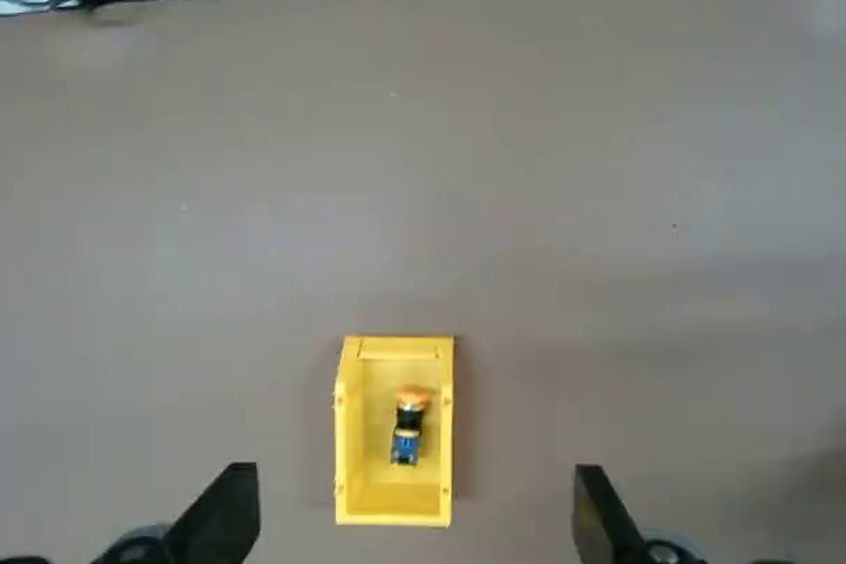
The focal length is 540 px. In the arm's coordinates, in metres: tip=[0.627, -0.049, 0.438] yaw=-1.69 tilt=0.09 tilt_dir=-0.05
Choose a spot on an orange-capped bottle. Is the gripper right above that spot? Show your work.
Orange-capped bottle: pixel (406, 425)
Where the gripper would land: (450, 331)
Offset right in the picture ≈ -0.046 m
Offset up in the picture ≈ -0.096 m
Picture right, in the arm's axes = (cos(yaw), sin(yaw)) = (cos(-1.69), sin(-1.69)) = (-0.119, -0.993)
Picture up, in the arm's axes = (-sin(yaw), cos(yaw)) = (0.993, -0.119)
Move = offset right × picture right + offset up × picture up = -0.046 × (-0.119, -0.993) + (-0.096) × (0.993, -0.119) = (-0.090, 0.057) m
Target = tip + move = (0.627, -0.049) + (-0.090, 0.057) = (0.537, 0.008) m
Length of the move = √((-0.090)² + 0.057²) = 0.107 m
Lined up (within 0.02 m)? 0.107 ≥ 0.02, so no
